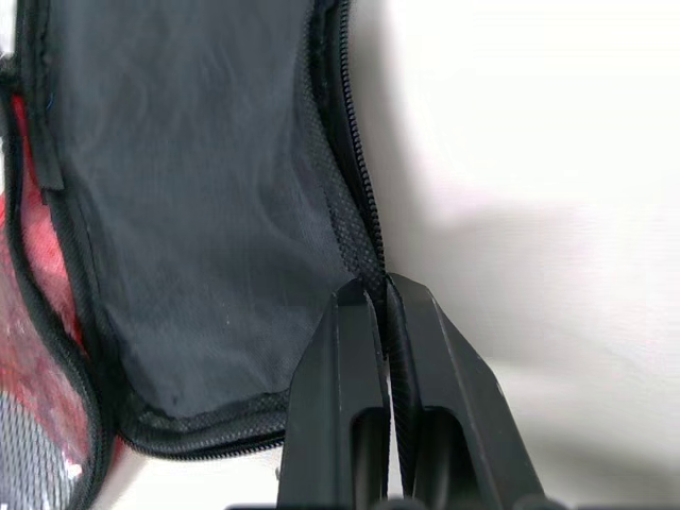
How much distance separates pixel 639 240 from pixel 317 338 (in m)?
0.07

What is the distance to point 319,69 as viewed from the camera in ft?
0.32

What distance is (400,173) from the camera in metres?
0.11

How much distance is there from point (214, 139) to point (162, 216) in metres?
0.03

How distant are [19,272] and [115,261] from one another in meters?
0.05

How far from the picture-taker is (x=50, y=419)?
164mm

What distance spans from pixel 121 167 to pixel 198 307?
69mm

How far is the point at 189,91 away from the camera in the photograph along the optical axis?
0.460 ft

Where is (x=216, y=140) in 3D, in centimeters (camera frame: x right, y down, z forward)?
(-3.7, -3.6, 12.9)

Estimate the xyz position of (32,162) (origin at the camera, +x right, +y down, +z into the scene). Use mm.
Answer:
(-133, -42, 181)

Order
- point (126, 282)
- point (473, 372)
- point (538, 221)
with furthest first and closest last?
1. point (126, 282)
2. point (538, 221)
3. point (473, 372)

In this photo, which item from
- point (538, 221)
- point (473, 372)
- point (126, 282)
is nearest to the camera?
point (473, 372)

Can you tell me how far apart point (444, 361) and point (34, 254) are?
0.587 feet

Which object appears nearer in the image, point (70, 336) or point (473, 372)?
point (473, 372)

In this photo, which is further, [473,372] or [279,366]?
[279,366]

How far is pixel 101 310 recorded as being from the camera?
0.16 m

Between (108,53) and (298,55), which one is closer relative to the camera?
(298,55)

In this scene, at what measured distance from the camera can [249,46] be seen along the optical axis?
0.398 ft

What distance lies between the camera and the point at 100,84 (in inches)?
6.57

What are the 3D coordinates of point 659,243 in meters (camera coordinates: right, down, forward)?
(0.066, -0.003, 0.084)

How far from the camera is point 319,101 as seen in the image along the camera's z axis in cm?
9.8

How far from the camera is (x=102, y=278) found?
159 millimetres
